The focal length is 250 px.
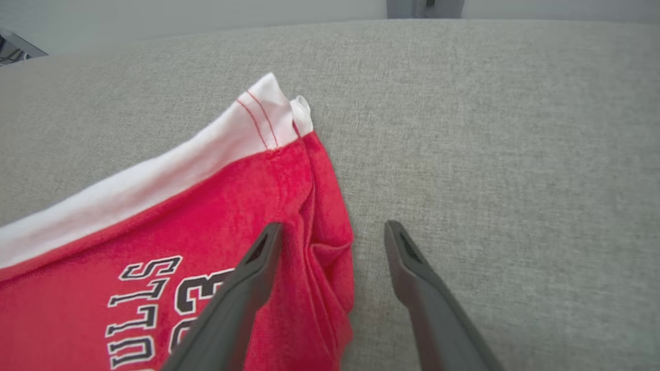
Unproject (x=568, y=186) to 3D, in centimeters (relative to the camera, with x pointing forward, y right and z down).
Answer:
(13.2, 12.6, 0.0)

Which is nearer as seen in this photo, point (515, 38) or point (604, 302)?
point (604, 302)

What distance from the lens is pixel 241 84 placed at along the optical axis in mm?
203

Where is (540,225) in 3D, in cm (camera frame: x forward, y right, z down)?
(12.7, 10.6, 2.0)

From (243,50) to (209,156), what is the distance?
12.8 cm

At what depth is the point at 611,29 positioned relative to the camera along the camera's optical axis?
0.172 meters

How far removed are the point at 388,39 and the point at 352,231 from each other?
0.509 feet

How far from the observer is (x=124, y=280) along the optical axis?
129 mm

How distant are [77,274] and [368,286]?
15.8cm

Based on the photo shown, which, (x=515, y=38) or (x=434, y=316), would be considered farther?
(x=515, y=38)

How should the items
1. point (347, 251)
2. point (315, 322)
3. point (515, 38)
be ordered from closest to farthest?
point (315, 322)
point (347, 251)
point (515, 38)

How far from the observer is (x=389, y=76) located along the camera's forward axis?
0.182 meters

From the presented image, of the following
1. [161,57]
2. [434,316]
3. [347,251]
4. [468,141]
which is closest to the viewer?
[434,316]

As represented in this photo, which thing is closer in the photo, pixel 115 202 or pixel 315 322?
pixel 315 322

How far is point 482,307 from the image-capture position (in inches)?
4.64

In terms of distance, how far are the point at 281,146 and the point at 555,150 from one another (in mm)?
155

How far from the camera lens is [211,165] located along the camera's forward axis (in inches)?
5.86

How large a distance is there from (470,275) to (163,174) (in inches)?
6.70

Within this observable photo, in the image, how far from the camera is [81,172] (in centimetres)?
19.4

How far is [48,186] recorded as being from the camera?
0.196m

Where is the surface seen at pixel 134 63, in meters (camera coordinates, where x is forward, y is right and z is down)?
(0.246, -0.191, -0.120)

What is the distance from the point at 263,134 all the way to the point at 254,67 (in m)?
0.092

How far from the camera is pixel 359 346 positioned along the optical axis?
12.0cm
